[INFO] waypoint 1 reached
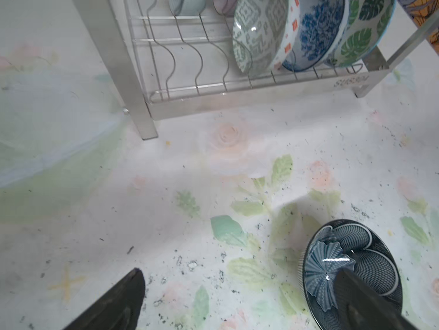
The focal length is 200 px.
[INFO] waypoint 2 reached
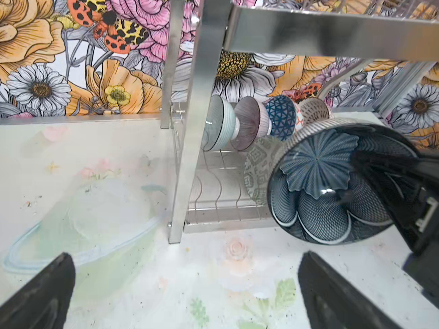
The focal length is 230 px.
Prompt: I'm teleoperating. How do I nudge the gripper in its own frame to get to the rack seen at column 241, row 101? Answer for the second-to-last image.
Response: Right: 0.4 cm / up: 4.5 cm / forward: 20.7 cm

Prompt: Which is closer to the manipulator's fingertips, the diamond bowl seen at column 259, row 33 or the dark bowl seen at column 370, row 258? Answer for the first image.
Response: The dark bowl

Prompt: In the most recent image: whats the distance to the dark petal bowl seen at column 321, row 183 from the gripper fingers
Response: ~18.8 cm

